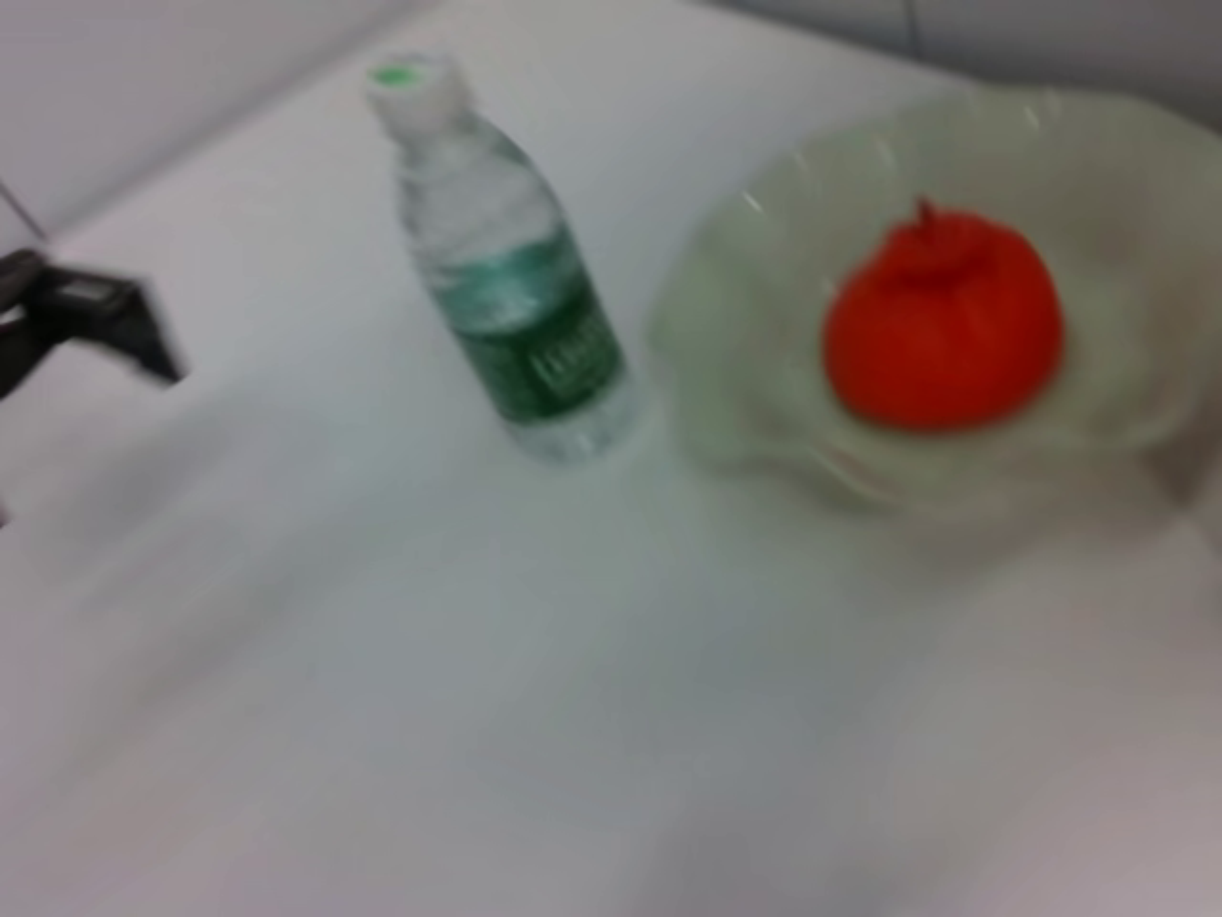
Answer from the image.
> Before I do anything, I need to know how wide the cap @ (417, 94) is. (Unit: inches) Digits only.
1.2
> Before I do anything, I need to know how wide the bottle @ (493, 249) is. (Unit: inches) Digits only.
2.3
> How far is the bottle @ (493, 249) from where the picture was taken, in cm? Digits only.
41.9
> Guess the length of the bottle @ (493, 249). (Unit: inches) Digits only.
7.0
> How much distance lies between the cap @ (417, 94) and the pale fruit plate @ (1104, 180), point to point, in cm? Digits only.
27.0
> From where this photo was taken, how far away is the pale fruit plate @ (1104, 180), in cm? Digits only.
46.2
